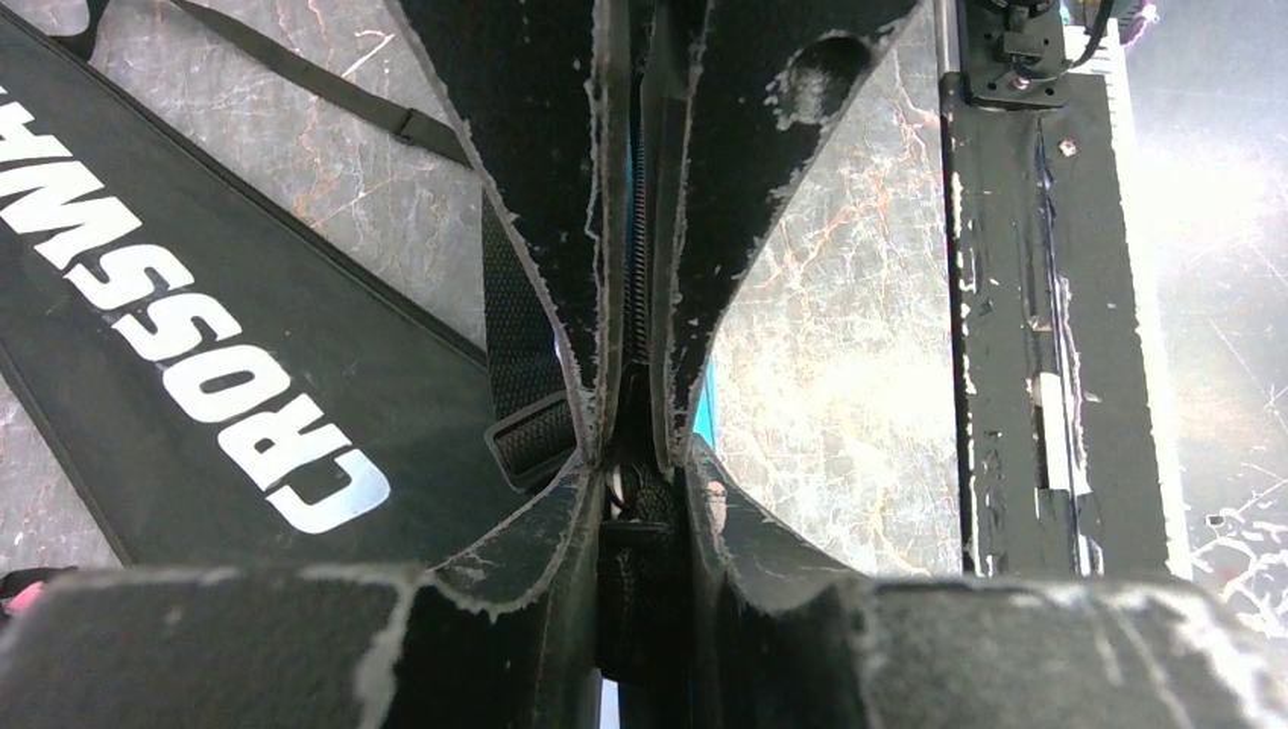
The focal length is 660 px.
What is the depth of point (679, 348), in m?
0.095
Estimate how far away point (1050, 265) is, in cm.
41.7
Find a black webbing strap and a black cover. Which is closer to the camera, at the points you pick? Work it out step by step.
Black webbing strap: pixel (529, 436), depth ≈ 15.9 cm
Black cover: pixel (195, 246), depth ≈ 37.6 cm
Depths: 15.9 < 37.6
Answer: black webbing strap
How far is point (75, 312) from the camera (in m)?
0.355
